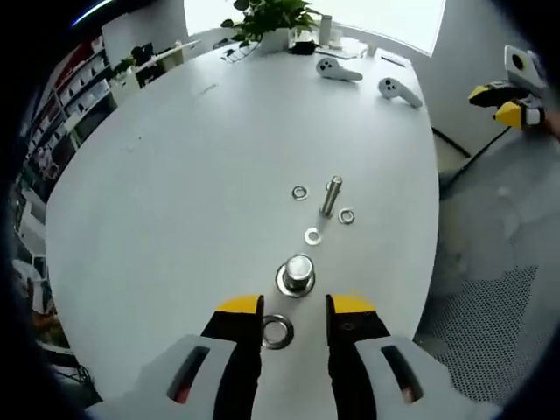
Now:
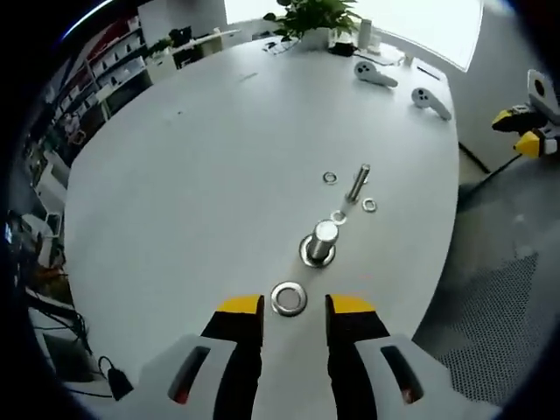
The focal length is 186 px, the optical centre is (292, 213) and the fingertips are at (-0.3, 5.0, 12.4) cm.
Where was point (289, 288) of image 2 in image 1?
[274, 321]
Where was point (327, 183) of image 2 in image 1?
[297, 199]
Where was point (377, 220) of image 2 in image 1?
[356, 231]
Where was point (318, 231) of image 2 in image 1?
[291, 269]
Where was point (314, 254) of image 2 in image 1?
[292, 285]
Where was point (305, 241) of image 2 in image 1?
[281, 269]
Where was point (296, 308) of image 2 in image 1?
[283, 339]
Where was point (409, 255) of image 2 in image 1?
[394, 262]
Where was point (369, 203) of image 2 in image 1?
[346, 214]
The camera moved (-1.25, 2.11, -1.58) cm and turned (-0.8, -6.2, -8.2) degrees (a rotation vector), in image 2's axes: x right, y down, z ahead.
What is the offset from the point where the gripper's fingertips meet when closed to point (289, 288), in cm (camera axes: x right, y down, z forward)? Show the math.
Same point in image 1: (274, 321)
Lens distortion: too large to triangulate
Depth ≈ 17.8 cm
Right of the camera ≈ -0.3 cm
Down from the camera ≈ 7.6 cm
Offset = (right, down, depth) - fingertips = (-0.3, 7.6, 17.8) - (-0.3, 5.0, 12.4) = (0.0, 2.6, 5.4) cm
Between the fingers? no
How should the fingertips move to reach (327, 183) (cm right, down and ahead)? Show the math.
Same point in image 1: (297, 199)
Lens distortion: small
With the camera's turn undone = (297, 199) rotated by (0.8, 6.2, 8.2) degrees = (319, 199)
Disparity in y = 199 - 183 = 16 px
Pixels from centre = 199 - 213 = -14 px
Depth = (focal length * move down - pixels from centre * move ahead) / disparity = (186 * 2.11 - (-14) * (-1.58)) / 16 = (392.46 - 22.12) / 16 = 370.34 / 16 = 23.1 cm
Right of the camera ≈ 4.5 cm
Down from the camera ≈ -3.9 cm
Offset = (right, down, depth) - fingertips = (4.5, -3.9, 23.1) - (-0.3, 5.0, 12.4) = (4.8, -8.9, 10.7) cm
Between the fingers? no
